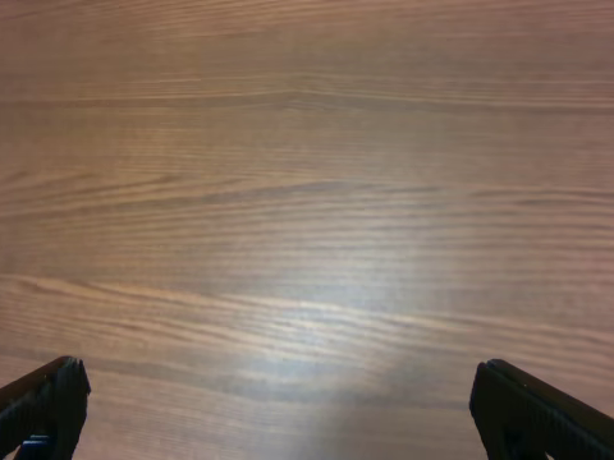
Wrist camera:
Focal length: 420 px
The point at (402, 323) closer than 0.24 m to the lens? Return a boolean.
False
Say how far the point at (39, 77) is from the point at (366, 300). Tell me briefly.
They're about 0.472 m apart.
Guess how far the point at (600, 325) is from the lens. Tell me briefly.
Roughly 0.360 m from the viewpoint.
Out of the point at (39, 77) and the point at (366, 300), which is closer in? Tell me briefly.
The point at (366, 300) is nearer.
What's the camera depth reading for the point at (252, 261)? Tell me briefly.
Around 0.401 m.
